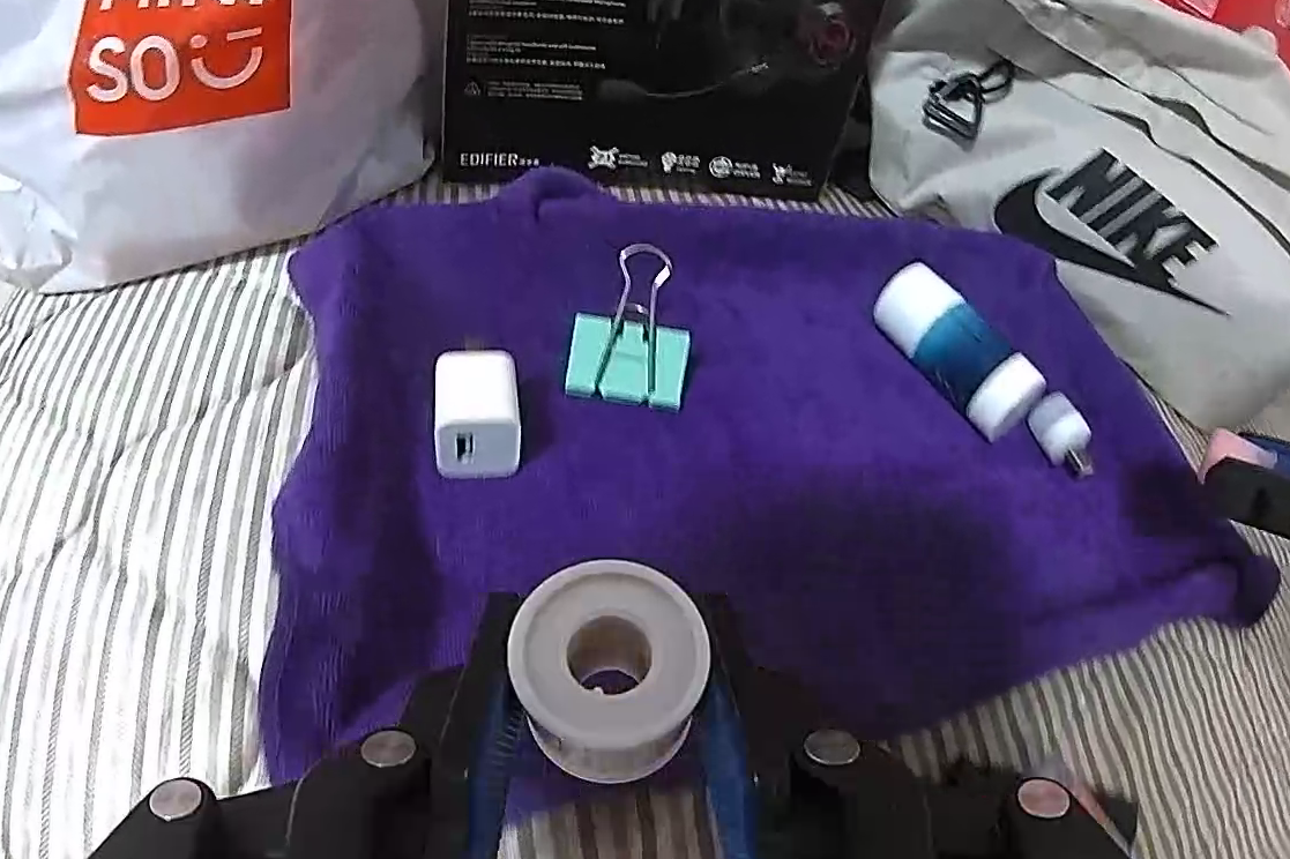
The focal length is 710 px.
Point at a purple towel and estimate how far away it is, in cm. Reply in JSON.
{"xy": [915, 567], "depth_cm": 22.5}
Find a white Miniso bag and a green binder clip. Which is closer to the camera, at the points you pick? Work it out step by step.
White Miniso bag: at (184, 61), depth ~ 18.5 cm
Green binder clip: at (626, 358), depth ~ 25.0 cm
Comparison: 18.5 < 25.0
Answer: white Miniso bag
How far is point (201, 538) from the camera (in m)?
0.201
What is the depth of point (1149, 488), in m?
0.245
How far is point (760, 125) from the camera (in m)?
0.336
